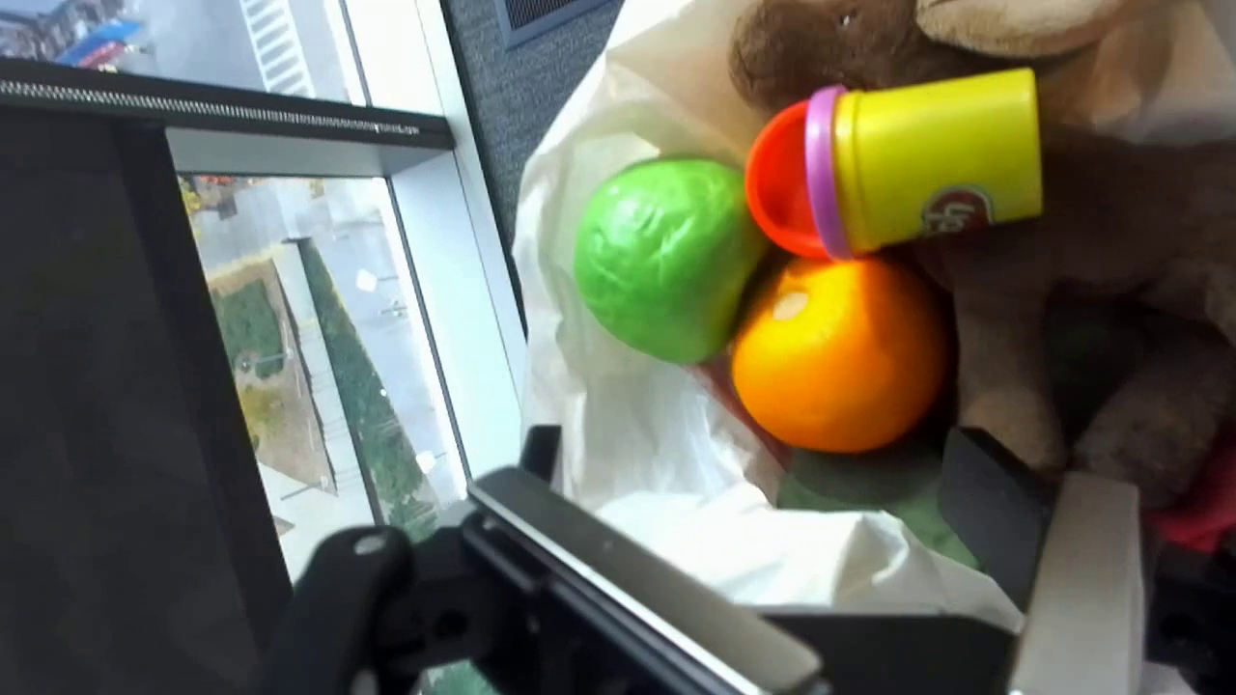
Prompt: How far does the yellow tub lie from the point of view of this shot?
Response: about 18.7 centimeters

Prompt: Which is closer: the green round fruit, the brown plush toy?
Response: the brown plush toy

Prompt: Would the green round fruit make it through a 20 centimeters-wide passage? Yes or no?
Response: yes

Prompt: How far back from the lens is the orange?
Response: about 23.4 centimeters

